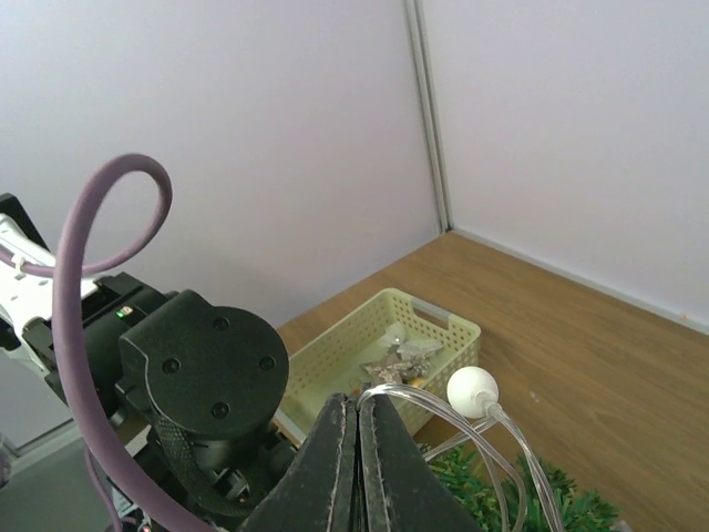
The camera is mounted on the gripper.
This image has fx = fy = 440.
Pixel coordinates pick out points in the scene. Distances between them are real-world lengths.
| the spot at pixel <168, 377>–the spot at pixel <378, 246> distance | 0.88 m |
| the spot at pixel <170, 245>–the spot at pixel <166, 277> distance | 0.06 m |
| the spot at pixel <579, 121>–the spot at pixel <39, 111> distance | 0.81 m |
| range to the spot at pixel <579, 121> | 0.68 m |
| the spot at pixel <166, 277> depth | 0.80 m |
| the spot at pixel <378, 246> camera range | 1.03 m |
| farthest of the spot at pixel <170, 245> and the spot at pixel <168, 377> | the spot at pixel <170, 245> |
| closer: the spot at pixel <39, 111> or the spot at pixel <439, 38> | the spot at pixel <39, 111> |
